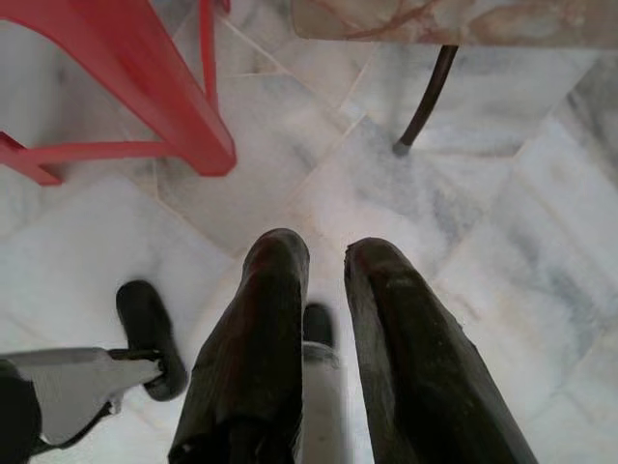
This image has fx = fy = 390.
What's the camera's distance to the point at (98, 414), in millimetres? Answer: about 392mm
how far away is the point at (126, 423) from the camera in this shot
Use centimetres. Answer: about 63.8cm
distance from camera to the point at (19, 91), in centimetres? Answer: about 66.6cm
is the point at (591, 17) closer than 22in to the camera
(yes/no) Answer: yes
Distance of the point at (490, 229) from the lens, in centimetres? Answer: about 68.1cm
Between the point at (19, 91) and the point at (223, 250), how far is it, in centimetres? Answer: about 44.3cm
